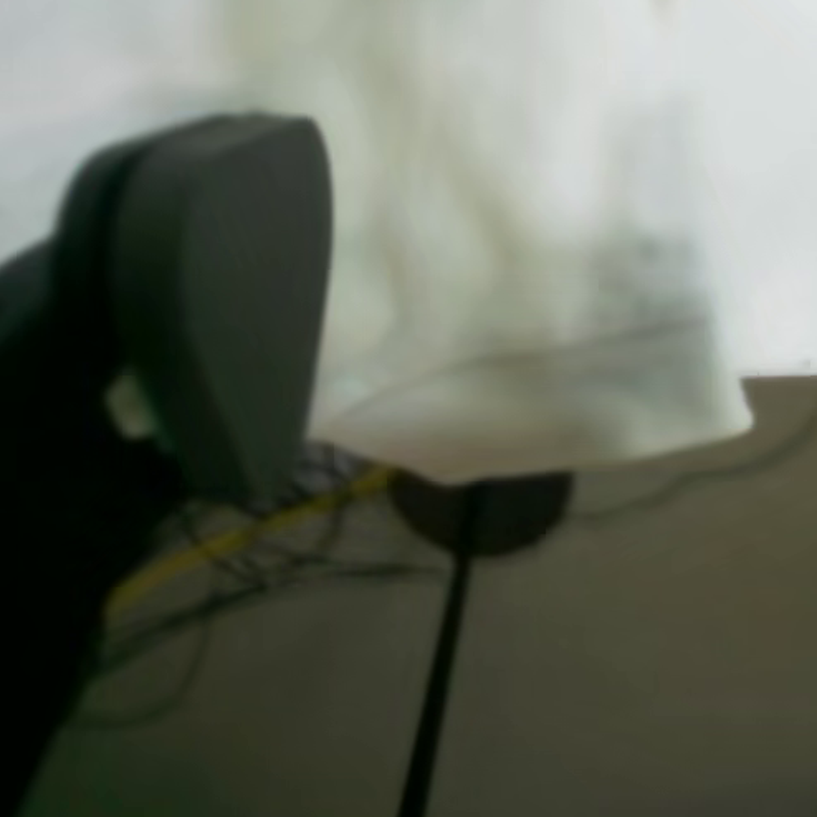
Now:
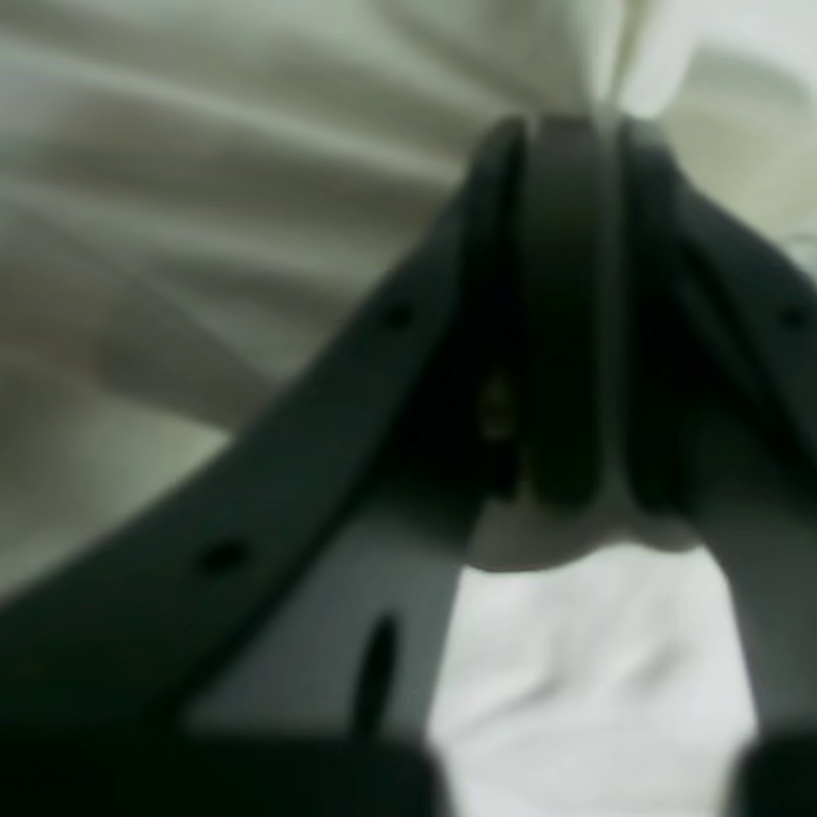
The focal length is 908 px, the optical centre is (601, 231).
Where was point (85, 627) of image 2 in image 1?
on the gripper
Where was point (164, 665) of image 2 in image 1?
on the gripper
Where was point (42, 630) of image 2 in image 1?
on the gripper
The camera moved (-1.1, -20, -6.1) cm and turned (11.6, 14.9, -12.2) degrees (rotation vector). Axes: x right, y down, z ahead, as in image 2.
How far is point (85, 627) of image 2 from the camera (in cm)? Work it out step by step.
Match in image 1: it moves with the camera, so can't triangulate
Depth: about 5.2 cm
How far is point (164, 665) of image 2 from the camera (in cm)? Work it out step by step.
Match in image 1: it moves with the camera, so can't triangulate
Depth: about 4.9 cm
